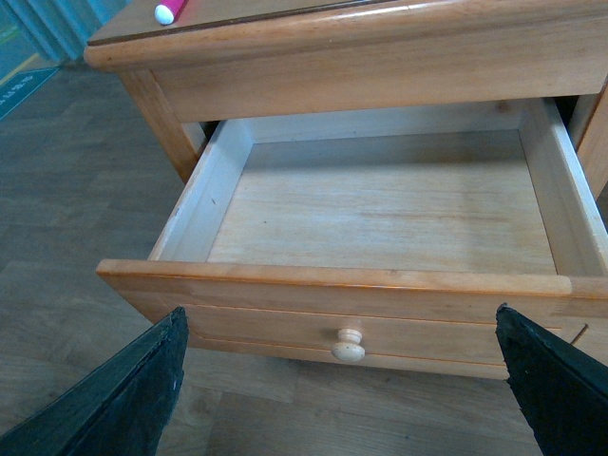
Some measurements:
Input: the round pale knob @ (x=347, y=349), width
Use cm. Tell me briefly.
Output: The round pale knob @ (x=347, y=349) is approximately 1.9 centimeters in width.
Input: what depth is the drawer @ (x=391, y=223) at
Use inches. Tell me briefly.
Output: The camera is separated from the drawer @ (x=391, y=223) by 15.3 inches.
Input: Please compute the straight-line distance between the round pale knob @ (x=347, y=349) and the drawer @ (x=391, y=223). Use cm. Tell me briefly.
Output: Straight-line distance, the round pale knob @ (x=347, y=349) to the drawer @ (x=391, y=223): 15.8 centimeters.
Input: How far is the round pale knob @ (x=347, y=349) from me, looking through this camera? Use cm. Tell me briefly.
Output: From the viewpoint of this photo, the round pale knob @ (x=347, y=349) is 27.5 centimeters away.
